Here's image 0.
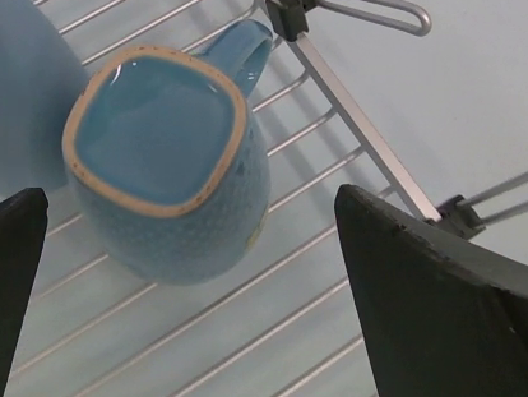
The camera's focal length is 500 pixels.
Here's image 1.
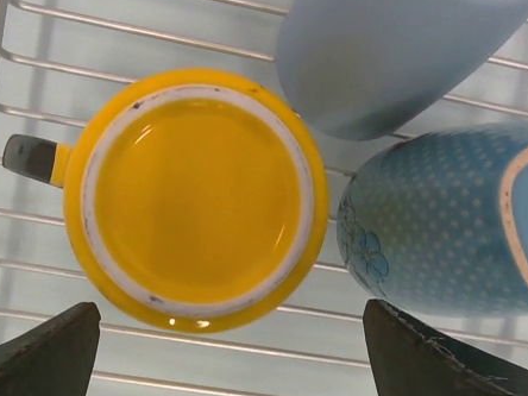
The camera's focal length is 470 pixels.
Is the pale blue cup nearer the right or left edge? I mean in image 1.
right
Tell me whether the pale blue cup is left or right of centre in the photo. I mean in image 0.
left
